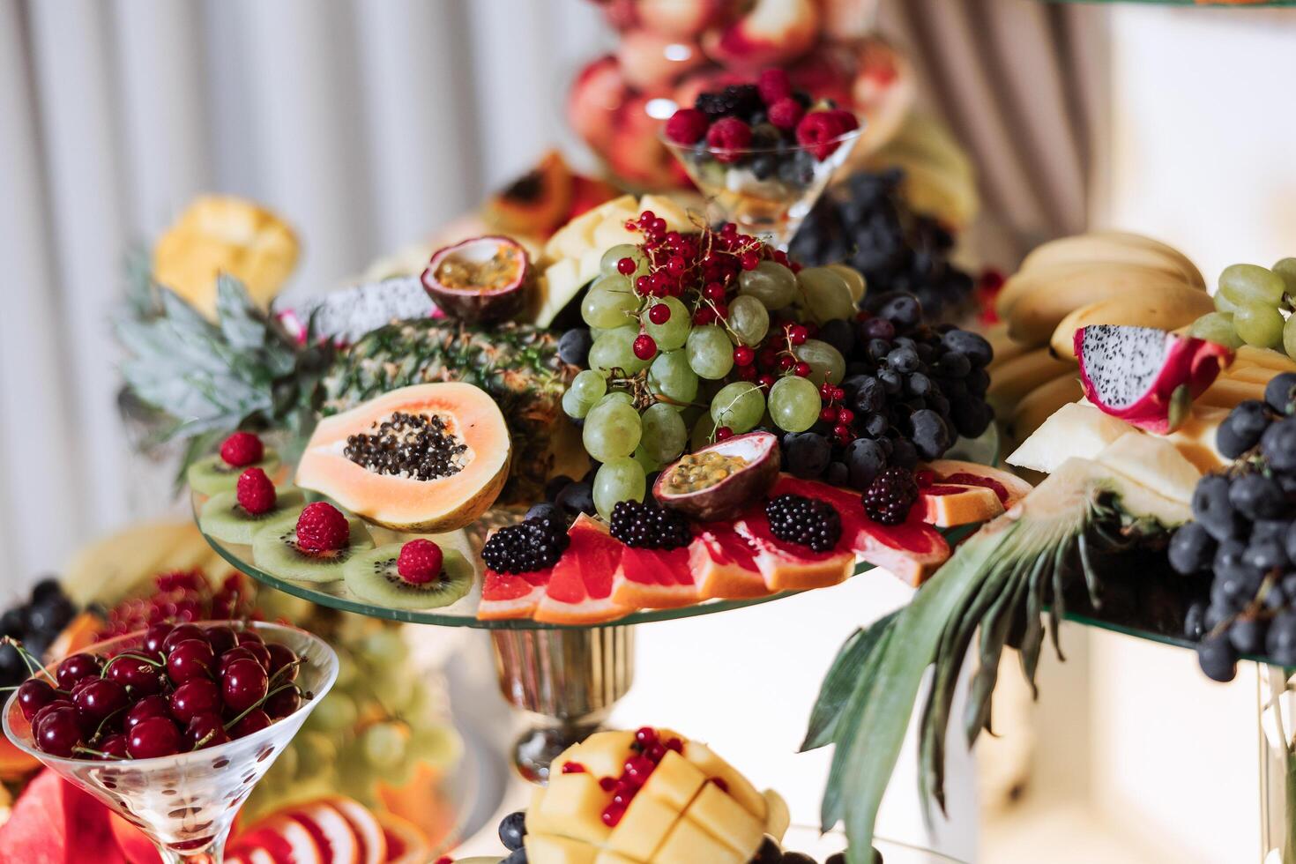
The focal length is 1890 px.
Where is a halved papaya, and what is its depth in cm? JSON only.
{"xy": [411, 458], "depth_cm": 109.0}
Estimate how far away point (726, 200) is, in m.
1.307
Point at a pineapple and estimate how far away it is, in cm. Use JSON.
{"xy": [338, 381], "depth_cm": 119.3}
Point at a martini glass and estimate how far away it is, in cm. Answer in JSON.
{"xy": [765, 182], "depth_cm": 127.4}
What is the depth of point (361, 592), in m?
0.995
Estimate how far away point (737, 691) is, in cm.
123.0
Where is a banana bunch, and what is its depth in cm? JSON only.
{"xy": [1080, 303], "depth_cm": 119.5}
